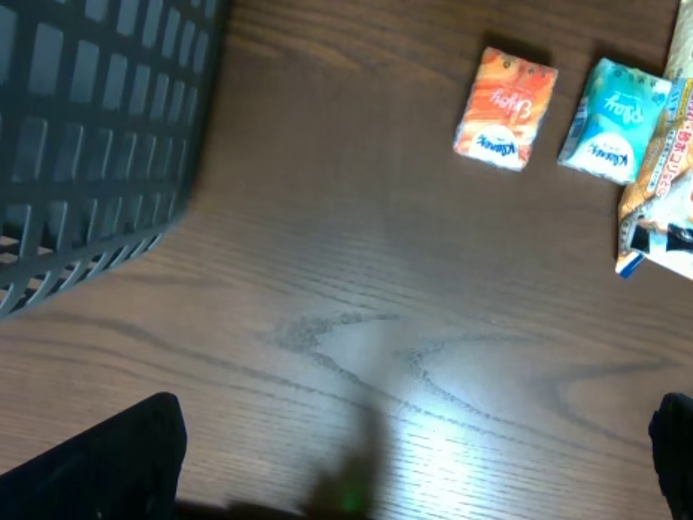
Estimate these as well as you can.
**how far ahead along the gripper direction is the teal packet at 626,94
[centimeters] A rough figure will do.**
around 27 centimeters

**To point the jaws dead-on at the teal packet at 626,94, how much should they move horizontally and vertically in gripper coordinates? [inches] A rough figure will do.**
6 inches to the right and 1 inch up

